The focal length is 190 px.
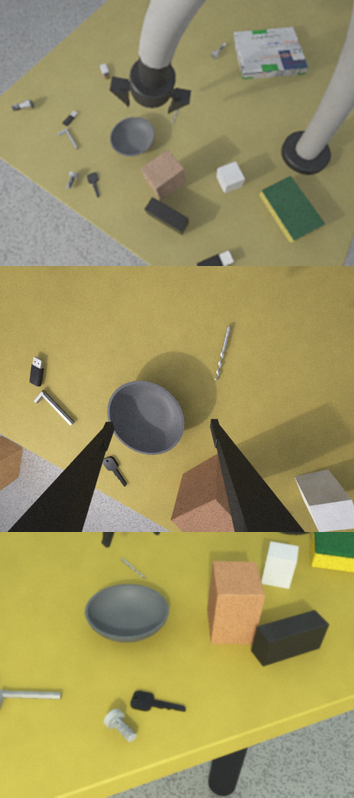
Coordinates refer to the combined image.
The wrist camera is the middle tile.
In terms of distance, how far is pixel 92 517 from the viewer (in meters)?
1.82

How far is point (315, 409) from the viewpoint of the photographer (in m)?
0.20

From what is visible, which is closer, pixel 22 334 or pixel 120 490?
pixel 22 334

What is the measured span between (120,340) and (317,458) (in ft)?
0.86

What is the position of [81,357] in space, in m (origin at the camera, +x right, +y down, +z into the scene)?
(-0.120, -0.052, 0.235)

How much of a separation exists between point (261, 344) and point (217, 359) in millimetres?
44

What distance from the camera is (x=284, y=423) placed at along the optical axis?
20.8cm

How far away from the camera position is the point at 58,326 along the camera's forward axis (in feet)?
0.75

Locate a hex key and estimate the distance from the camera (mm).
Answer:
(54, 406), 263 mm

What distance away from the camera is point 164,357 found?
212 mm

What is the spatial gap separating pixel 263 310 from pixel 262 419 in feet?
0.37

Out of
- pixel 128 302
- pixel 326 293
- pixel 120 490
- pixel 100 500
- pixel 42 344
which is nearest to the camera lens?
pixel 326 293

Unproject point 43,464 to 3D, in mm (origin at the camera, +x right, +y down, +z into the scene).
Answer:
(-1214, 593, 1708)

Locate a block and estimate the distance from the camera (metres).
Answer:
(326, 501), 0.185 metres

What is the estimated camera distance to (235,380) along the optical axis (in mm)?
204

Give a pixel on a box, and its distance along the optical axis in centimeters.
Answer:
[203,500], 18.6 centimeters

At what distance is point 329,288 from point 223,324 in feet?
0.29

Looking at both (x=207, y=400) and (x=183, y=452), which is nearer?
(x=207, y=400)

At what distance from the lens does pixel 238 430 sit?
0.731ft

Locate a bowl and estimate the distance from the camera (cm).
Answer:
(146, 417), 23.9 cm

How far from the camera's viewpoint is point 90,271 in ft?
0.65

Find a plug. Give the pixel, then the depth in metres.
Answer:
(36, 371), 0.248 metres
